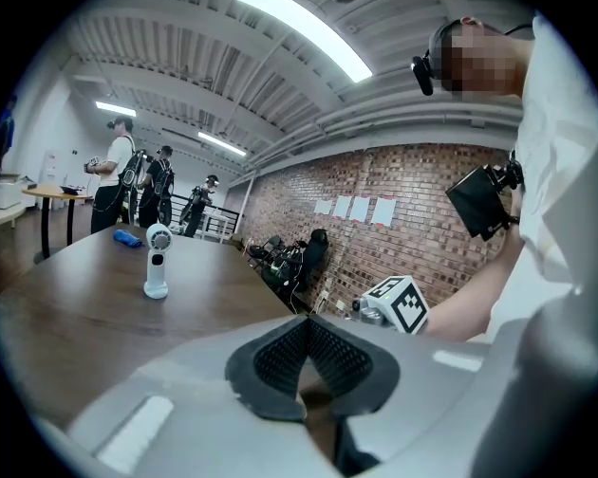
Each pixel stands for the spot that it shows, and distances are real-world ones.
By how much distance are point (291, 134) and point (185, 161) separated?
402.9 centimetres

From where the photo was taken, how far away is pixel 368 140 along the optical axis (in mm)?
1593

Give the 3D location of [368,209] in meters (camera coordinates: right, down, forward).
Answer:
(0.770, -0.332, 1.470)

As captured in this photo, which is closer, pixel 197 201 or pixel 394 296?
pixel 394 296

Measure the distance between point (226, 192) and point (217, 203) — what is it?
522 millimetres

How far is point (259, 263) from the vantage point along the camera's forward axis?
7.457 ft

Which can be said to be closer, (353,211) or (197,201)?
(353,211)

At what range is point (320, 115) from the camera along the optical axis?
1.894 m

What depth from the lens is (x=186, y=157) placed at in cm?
369.0

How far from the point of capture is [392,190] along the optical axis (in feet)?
4.235

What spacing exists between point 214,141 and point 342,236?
3.405m

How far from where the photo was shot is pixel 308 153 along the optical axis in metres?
2.576

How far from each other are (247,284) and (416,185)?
1.613 m

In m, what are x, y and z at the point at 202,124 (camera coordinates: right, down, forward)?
(-2.529, -2.995, 2.745)

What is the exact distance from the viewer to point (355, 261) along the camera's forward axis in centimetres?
147.3

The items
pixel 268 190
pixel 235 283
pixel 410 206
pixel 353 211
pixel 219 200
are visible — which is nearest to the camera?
pixel 235 283

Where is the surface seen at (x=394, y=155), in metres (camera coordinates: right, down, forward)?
(1.080, -0.961, 1.309)

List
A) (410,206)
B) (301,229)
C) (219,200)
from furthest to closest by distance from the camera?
(219,200)
(301,229)
(410,206)

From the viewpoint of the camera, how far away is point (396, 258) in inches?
45.68

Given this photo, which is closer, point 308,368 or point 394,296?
point 394,296

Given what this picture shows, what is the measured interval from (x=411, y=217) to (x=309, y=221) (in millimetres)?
1355

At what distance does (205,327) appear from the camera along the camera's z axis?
0.250 m

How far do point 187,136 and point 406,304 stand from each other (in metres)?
5.431
